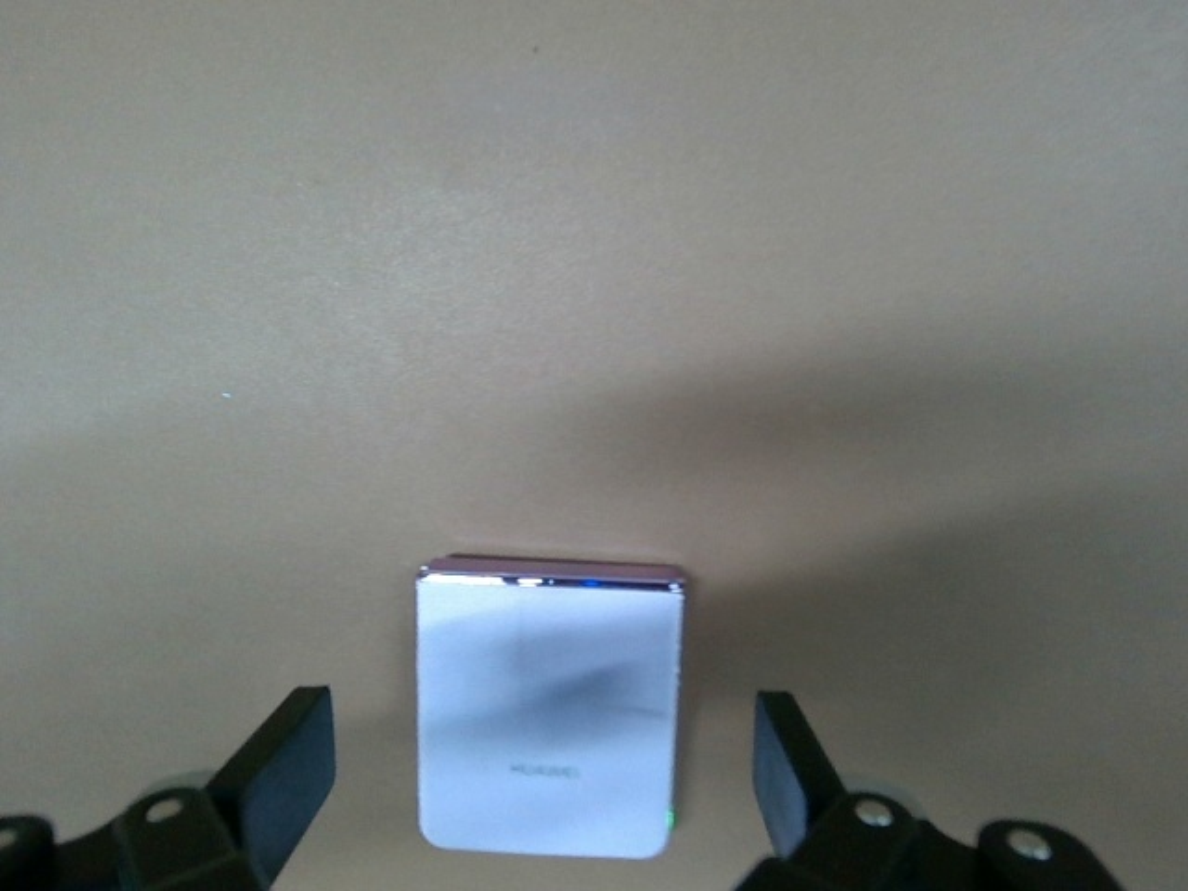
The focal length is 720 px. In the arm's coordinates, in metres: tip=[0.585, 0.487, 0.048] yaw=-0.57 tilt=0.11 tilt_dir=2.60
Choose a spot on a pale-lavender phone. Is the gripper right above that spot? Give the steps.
Pale-lavender phone: pixel (550, 704)
Where the gripper would land: (572, 647)
Gap right in the image ≈ -0.007 m
Gap up in the image ≈ -0.017 m
Image right, in the arm's axes = (cos(yaw), sin(yaw)) = (cos(-0.57), sin(-0.57)) = (0.842, -0.540)
Image up, in the arm's axes = (-sin(yaw), cos(yaw)) = (0.540, 0.842)
Move = gap right × image right + gap up × image up = -0.007 × (0.842, -0.540) + (-0.017) × (0.540, 0.842) = (-0.015, -0.011) m
Goal = tip + move = (0.585, 0.487) + (-0.015, -0.011) = (0.570, 0.476) m
Distance to move = √((-0.015)² + (-0.011)²) = 0.019 m
Lined up (within 0.02 m)? 0.019 < 0.02, so yes
